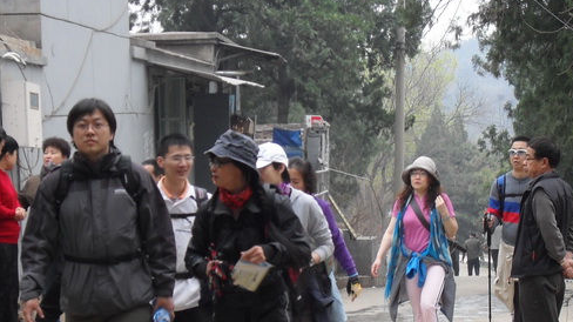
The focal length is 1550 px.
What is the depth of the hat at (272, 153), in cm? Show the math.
Edges: (256, 158), (288, 158)
Real size: about 16.2 cm
Apparent size = 288 - 256 = 32 px
Depth = focal length * real size / apparent size = 1550 * 16.2 / 32 = 784.7 cm
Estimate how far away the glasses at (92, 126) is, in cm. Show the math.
Edges: (73, 127), (111, 128)
Real size: about 16.9 cm
Apparent size = sqrt((111 - 73)^2 + (128 - 127)^2) = 38 px
Depth = focal length * real size / apparent size = 1550 * 16.9 / 38 = 689.3 cm
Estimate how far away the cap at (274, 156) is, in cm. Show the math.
Edges: (257, 158), (288, 158)
Real size: about 16.1 cm
Apparent size = 288 - 257 = 31 px
Depth = focal length * real size / apparent size = 1550 * 16.1 / 31 = 805.0 cm
